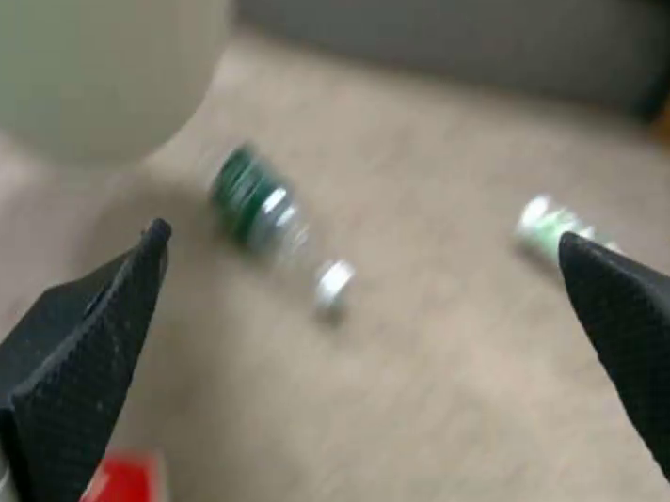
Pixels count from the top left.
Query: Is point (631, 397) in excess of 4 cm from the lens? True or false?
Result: True.
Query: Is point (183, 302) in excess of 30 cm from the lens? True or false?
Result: True.
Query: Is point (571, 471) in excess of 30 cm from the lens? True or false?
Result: True.
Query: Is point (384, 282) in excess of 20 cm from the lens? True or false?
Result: True.
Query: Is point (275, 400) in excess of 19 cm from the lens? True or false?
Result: True.
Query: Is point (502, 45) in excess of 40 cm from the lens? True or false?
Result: True.
